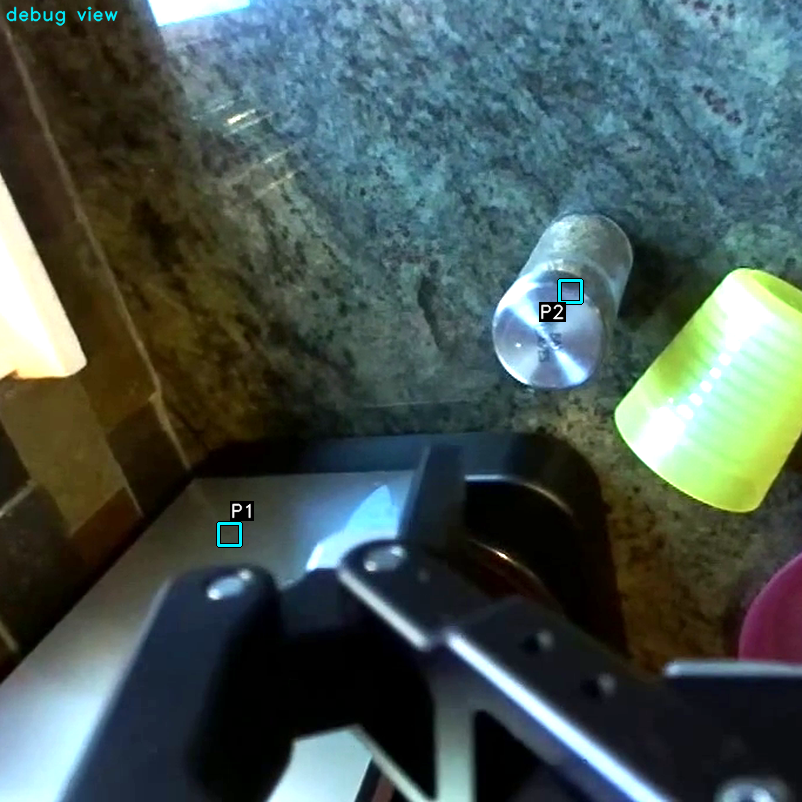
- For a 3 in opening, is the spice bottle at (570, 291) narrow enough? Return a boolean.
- True
